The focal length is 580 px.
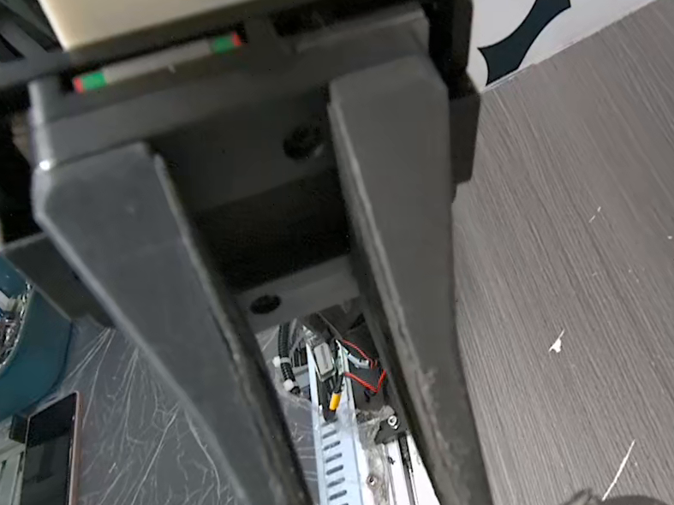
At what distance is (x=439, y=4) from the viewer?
123mm

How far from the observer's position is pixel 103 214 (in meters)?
0.10

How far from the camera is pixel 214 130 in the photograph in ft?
0.36

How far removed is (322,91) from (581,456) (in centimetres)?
37.4

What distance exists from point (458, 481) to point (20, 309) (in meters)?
0.83

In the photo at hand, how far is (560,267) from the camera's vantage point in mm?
490

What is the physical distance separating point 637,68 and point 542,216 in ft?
0.60

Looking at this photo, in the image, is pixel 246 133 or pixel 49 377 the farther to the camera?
pixel 49 377

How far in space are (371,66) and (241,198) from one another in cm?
3.6

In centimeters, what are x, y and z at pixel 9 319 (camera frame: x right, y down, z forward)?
(-41.7, 8.9, 81.1)

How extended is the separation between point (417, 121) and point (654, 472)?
14.36 inches

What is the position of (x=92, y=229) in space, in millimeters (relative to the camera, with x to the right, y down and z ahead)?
(-38, -2, 101)

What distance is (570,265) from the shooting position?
48.5cm

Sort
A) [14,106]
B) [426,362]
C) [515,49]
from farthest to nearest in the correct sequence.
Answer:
[515,49], [14,106], [426,362]

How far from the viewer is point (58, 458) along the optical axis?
26.01 inches

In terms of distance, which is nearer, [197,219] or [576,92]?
[197,219]

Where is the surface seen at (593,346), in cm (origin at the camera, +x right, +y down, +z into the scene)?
(20.7, 7.1, 43.4)

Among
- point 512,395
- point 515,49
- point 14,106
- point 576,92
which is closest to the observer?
point 14,106

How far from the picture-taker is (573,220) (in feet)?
1.68

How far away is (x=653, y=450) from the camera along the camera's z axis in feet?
1.21

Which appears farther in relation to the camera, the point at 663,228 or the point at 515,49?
the point at 515,49

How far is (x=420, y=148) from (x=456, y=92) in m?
0.03

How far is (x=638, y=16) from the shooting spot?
611 mm
